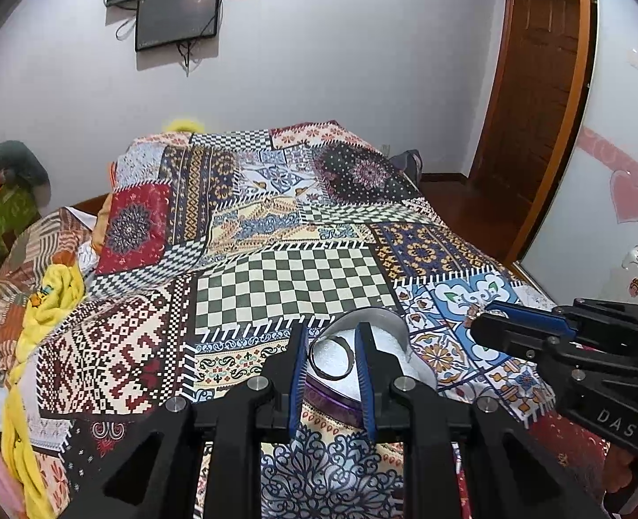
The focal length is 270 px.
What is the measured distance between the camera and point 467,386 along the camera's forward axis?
19.4 cm

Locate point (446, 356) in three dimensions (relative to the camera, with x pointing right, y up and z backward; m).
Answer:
(0.119, -0.092, -0.225)

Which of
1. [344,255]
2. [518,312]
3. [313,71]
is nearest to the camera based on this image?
[518,312]

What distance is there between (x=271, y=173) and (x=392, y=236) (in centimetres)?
36.6

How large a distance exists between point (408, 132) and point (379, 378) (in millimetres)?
1888

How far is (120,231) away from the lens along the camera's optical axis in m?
0.45

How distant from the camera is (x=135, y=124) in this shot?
1.02m

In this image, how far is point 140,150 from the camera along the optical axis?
0.52 meters

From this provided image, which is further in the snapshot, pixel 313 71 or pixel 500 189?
pixel 500 189

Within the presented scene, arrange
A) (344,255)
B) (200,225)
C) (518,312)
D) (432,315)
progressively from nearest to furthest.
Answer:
1. (518,312)
2. (432,315)
3. (344,255)
4. (200,225)

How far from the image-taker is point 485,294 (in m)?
0.29

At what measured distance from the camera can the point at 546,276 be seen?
35.95 inches

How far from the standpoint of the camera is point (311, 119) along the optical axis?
138.7 cm

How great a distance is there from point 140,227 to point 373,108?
4.827 feet

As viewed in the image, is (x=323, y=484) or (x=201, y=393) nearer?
(x=323, y=484)

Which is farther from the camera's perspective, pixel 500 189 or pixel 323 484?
pixel 500 189

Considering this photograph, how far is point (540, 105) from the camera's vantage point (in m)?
1.11

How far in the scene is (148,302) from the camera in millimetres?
243

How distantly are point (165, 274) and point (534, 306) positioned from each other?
1.765ft

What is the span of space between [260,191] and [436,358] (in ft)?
1.44

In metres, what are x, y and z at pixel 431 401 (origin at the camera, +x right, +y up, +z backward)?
(0.032, -0.041, -0.066)

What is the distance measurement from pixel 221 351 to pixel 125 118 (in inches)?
55.52

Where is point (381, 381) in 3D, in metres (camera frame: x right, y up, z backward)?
(0.020, -0.039, -0.080)
